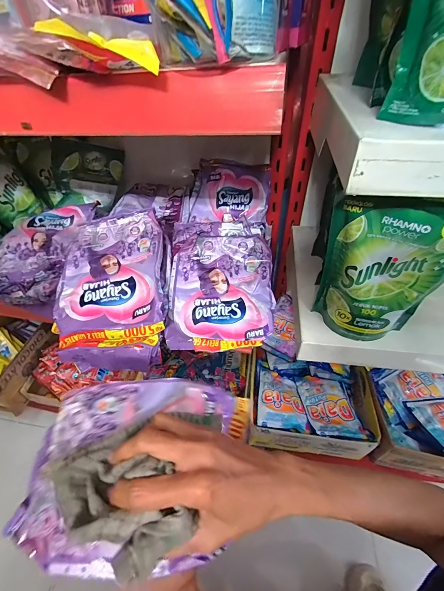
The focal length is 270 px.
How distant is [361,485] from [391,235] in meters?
0.246

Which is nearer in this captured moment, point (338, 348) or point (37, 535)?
point (37, 535)

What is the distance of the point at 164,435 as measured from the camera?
0.658 feet

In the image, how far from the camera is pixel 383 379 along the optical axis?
0.557 meters

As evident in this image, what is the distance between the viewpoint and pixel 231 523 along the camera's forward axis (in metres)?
0.193

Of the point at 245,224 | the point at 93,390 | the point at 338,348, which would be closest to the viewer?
the point at 93,390

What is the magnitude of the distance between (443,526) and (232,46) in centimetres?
42.5

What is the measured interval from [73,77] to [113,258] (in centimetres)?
21.7

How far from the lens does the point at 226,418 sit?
281 millimetres

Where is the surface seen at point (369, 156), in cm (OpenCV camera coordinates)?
(11.1, -10.5, 20.2)

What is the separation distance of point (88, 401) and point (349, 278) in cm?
32.1

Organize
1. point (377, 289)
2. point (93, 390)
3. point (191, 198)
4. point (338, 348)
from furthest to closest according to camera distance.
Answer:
point (191, 198) > point (338, 348) > point (377, 289) > point (93, 390)

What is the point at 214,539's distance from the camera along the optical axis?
19.1 centimetres

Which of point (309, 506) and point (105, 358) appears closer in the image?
point (309, 506)

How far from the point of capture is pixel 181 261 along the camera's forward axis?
40.2 cm

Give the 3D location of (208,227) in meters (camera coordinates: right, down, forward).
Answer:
(-0.021, -0.108, 0.430)

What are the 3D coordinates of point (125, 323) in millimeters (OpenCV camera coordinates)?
(-122, 36, 339)

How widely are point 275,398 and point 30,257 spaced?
508 mm

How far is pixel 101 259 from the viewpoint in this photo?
0.390m

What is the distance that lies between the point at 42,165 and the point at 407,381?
2.868ft

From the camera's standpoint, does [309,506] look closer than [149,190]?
Yes

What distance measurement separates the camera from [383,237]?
290 millimetres

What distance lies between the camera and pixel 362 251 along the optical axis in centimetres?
30.1
